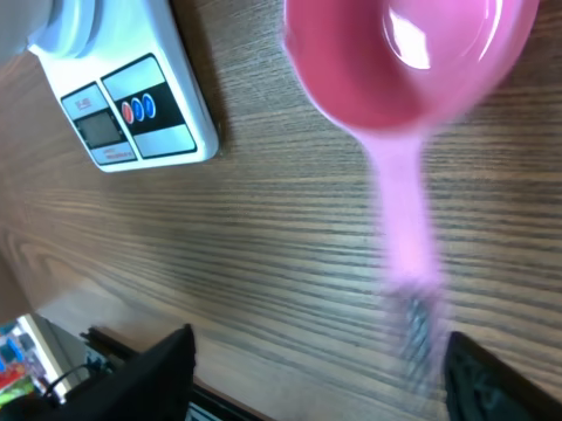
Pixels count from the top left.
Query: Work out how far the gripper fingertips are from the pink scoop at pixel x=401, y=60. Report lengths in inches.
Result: 4.1 inches
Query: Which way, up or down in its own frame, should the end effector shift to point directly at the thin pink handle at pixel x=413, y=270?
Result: Down
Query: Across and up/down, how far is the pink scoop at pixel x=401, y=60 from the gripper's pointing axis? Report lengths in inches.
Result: 1.1 inches right, 2.5 inches up
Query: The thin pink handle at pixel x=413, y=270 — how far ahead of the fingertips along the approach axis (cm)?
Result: 7.8 centimetres
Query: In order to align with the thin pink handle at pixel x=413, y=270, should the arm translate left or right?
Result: Right
